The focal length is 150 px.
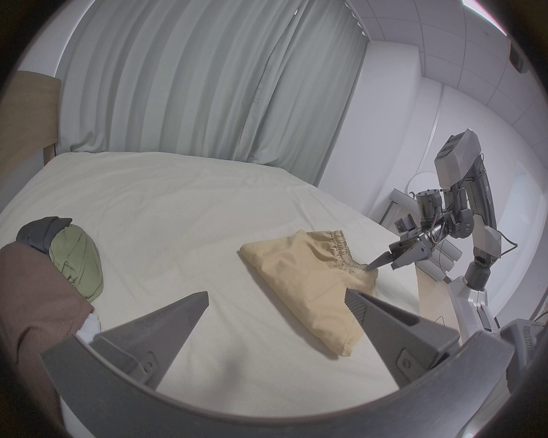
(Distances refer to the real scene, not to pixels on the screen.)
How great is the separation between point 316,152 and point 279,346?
2049mm

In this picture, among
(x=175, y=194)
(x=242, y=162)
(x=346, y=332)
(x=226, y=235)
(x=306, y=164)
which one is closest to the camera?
(x=346, y=332)

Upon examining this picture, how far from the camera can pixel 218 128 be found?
101.4cm

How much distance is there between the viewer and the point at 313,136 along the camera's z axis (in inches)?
64.44

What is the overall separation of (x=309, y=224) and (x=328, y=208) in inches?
13.10

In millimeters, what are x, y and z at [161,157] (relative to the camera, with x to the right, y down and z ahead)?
(-662, -365, 704)

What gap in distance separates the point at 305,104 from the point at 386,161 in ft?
4.438

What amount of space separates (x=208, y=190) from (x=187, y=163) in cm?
39.9

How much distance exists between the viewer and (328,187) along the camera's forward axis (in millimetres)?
2158

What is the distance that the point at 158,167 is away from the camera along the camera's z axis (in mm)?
560

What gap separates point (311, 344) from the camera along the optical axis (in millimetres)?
178

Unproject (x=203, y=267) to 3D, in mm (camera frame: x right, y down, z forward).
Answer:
(-123, 84, 237)

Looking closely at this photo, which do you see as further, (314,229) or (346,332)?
(314,229)

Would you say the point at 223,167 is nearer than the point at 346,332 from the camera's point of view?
No

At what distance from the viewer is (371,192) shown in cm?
190.0

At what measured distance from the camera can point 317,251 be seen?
339 mm

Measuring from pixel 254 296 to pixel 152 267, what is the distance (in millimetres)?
177

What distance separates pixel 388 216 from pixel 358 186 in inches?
27.94

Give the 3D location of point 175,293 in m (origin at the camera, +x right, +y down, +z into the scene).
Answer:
(-0.145, 0.108, 0.180)

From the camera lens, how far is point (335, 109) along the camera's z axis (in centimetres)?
156.3

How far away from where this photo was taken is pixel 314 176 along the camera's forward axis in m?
2.104

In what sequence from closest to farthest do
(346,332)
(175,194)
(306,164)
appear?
(346,332) → (175,194) → (306,164)
